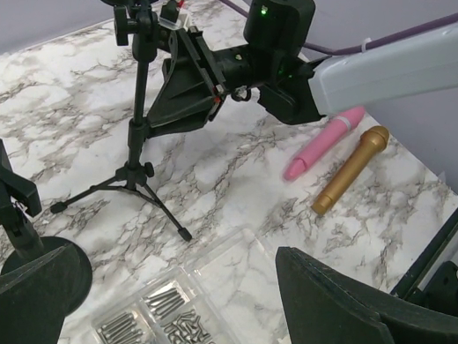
If the clip stand at (0,195) were pushed to the left in the image, would it end up nearer the photo's centre?
Answer: no
Scanning the photo from its right edge to its left, does the centre come before or after the tripod at (143,24)?
Answer: before
